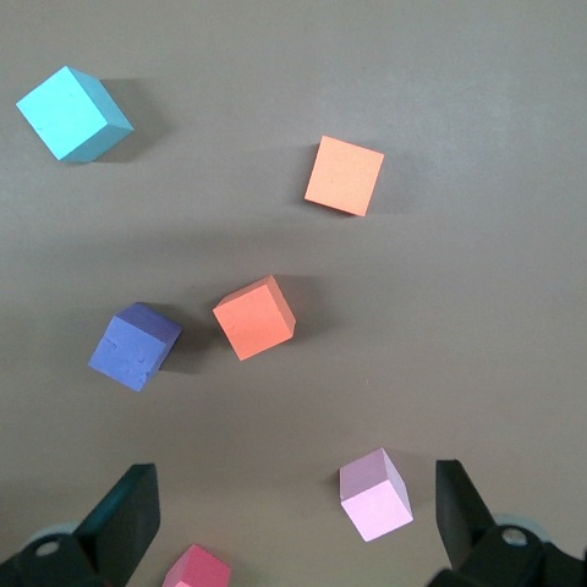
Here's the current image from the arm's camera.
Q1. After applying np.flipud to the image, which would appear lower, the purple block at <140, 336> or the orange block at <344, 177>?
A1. the orange block

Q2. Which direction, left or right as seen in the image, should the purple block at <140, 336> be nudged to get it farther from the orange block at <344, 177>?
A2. left

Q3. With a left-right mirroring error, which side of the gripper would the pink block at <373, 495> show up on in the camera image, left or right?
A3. left

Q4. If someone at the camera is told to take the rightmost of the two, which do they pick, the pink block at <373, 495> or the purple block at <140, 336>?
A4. the pink block

